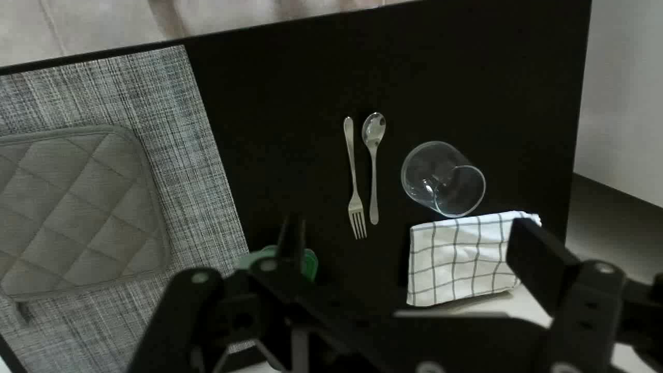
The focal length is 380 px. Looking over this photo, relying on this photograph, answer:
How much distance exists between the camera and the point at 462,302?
0.689 m

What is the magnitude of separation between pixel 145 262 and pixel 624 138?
0.847 metres

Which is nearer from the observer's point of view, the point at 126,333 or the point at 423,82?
the point at 423,82

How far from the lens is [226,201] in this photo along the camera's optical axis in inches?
20.21

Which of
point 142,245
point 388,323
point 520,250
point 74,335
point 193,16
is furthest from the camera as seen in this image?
point 74,335

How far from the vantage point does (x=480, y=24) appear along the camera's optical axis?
504mm

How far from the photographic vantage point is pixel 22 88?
407 mm

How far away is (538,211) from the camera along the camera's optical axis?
2.162 feet

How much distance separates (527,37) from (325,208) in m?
0.369

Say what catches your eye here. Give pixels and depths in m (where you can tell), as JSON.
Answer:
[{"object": "silver metal fork", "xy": [356, 209], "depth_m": 0.563}, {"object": "cloth", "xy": [461, 261], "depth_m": 0.635}, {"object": "glass cup", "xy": [443, 178]}]

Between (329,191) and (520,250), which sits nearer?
(520,250)

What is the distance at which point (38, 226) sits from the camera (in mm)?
458

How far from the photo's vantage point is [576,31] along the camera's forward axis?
0.541m

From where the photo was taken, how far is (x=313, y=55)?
46.8cm

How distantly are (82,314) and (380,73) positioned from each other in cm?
52.0

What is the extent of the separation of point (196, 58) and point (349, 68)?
18.5 centimetres

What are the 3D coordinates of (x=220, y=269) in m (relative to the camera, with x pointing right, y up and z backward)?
(-0.163, -0.118, -0.550)

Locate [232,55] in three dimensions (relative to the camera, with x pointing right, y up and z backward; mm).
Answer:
(-119, 155, -446)
